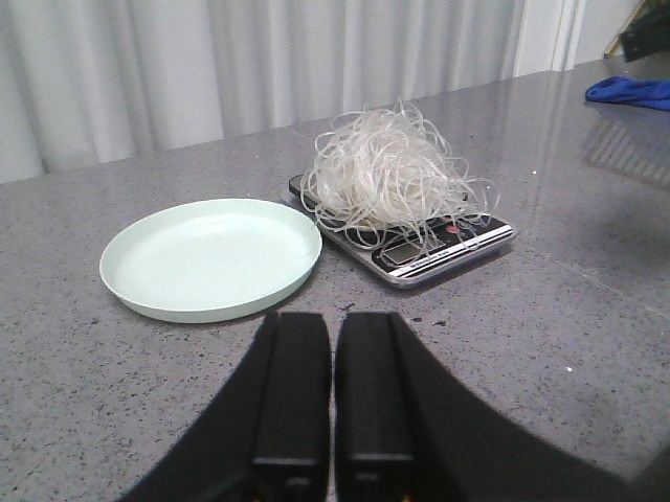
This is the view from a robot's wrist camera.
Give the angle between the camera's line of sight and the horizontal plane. 31°
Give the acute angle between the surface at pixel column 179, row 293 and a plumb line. 88°
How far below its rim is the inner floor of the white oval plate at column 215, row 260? 1.9 cm
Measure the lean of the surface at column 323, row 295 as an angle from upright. 90°
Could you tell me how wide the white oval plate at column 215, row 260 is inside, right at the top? 17.7 cm
